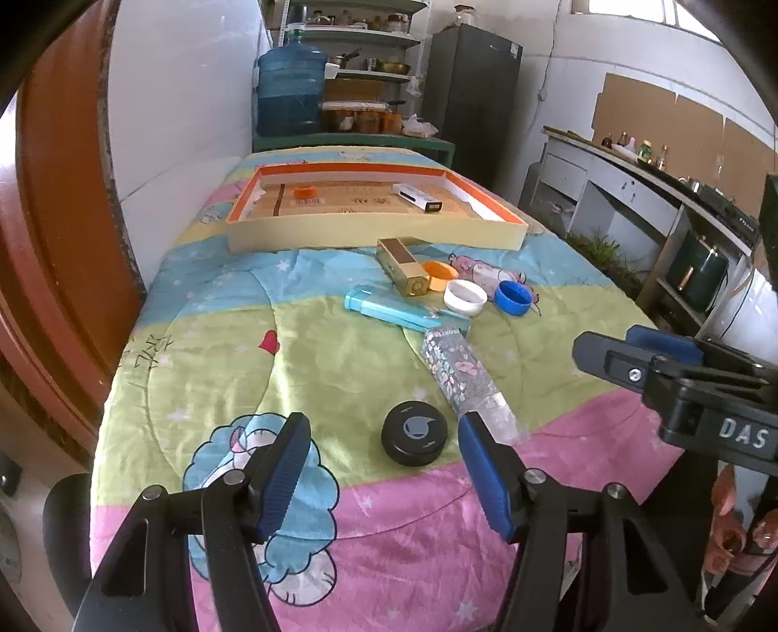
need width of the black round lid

3 centimetres

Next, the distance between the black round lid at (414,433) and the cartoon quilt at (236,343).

11 centimetres

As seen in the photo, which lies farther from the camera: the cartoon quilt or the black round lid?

The cartoon quilt

